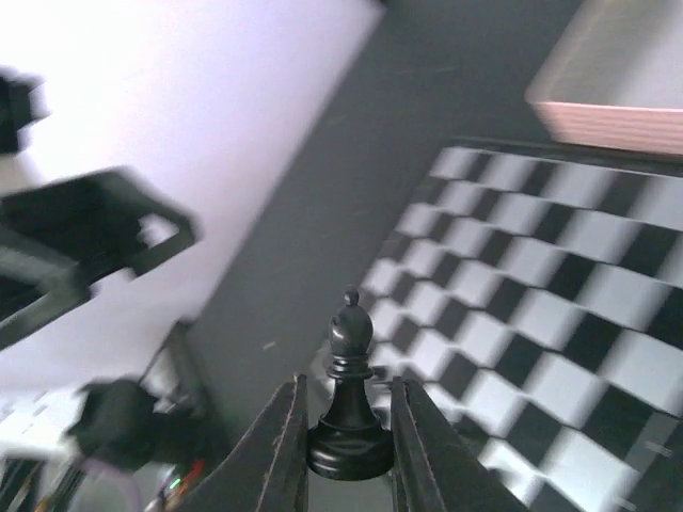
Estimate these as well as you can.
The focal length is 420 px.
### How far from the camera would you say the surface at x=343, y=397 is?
81 millimetres from the camera.

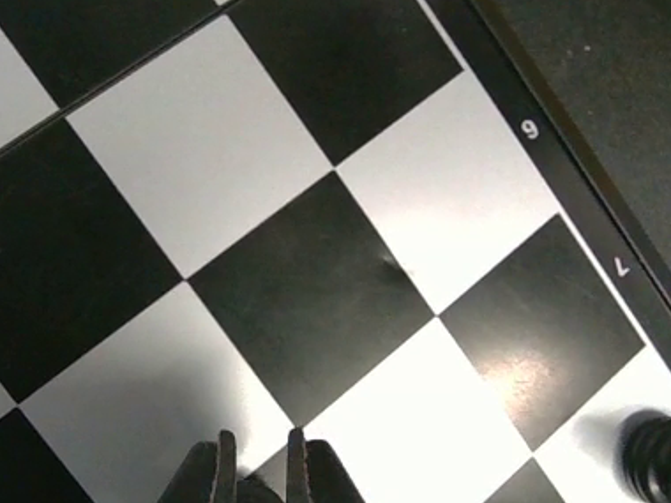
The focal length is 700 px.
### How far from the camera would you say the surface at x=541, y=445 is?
130 millimetres from the camera.

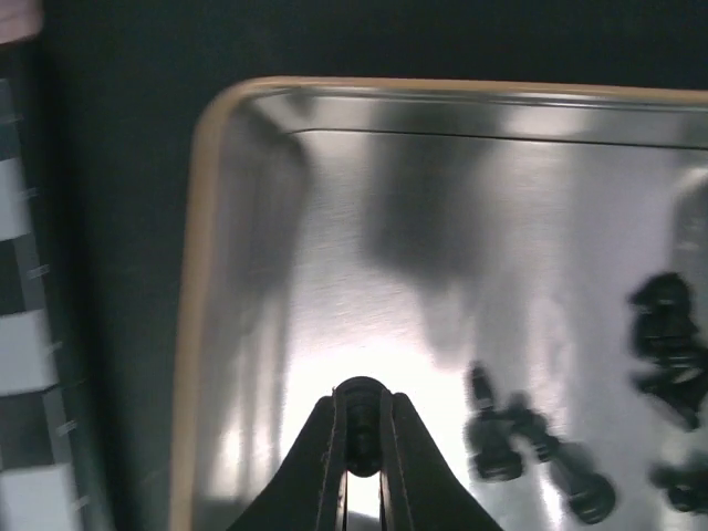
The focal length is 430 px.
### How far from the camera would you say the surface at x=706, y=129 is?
128 millimetres from the camera.

